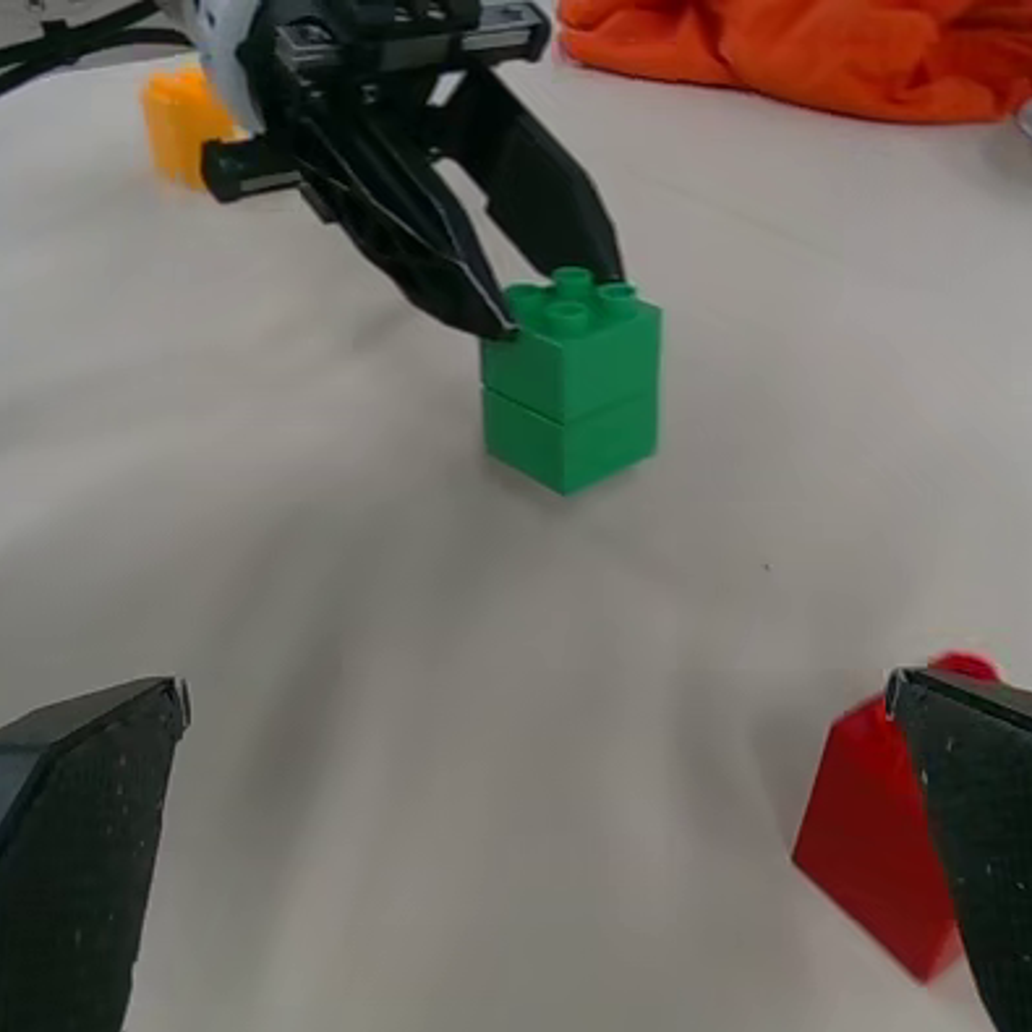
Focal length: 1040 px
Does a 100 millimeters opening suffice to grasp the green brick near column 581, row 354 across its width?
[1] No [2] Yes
[2]
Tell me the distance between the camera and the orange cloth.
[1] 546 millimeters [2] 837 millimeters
[1]
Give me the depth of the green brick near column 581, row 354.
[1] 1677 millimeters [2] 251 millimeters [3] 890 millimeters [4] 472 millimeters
[2]
